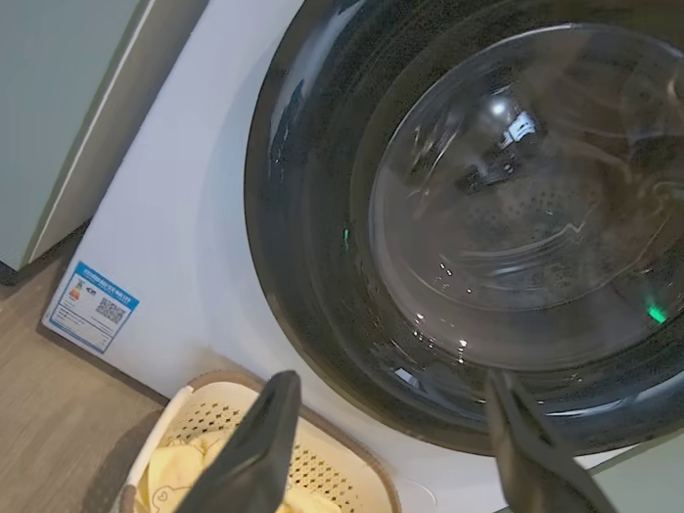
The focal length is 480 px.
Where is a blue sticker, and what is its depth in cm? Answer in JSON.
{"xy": [94, 307], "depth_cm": 51.0}
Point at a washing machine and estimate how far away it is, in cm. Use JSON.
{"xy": [607, 183], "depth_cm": 39.6}
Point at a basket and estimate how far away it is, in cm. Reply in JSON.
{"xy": [338, 469], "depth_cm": 59.4}
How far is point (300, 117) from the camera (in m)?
0.339
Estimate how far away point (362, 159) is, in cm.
37.8
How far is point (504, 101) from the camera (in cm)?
36.3
